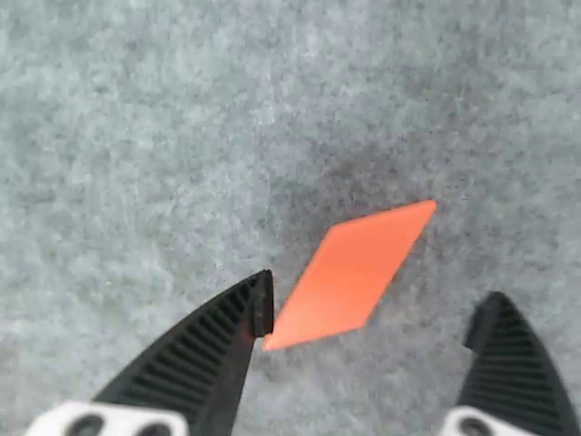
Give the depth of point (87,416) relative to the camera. Approx. 0.072 m
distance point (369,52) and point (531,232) Approx. 0.085 m
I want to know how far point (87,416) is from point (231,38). Approx. 0.116 m
